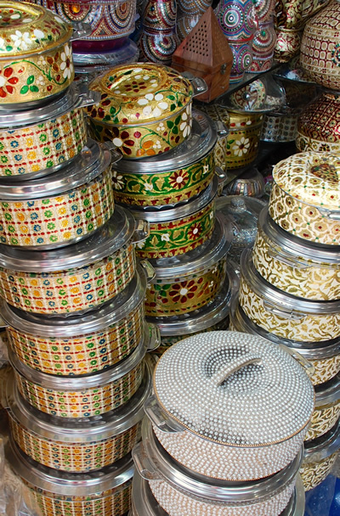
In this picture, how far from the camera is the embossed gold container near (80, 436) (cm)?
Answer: approximately 144 cm
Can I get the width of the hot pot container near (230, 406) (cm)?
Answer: approximately 23 cm
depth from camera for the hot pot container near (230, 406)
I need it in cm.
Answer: approximately 117 cm
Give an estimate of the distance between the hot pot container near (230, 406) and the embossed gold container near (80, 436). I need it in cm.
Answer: approximately 38 cm
